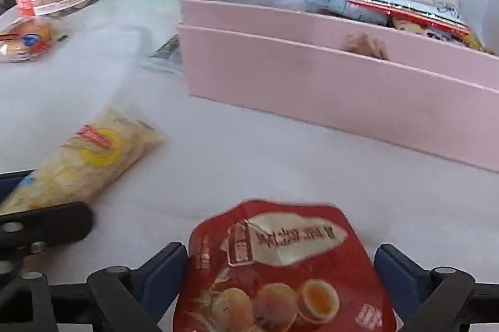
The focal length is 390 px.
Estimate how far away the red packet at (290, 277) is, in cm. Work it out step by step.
Physical span: about 6.2 cm
Edge pixels: (182, 285), (375, 272)
Span in pixels = sqrt((375 - 182)^2 + (285 - 272)^2) = 193 px
Depth = focal length * physical span / span in pixels = 390 * 6.2 / 193 = 12.5 cm
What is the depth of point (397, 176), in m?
0.195
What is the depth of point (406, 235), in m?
0.170
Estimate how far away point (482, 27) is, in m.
0.303
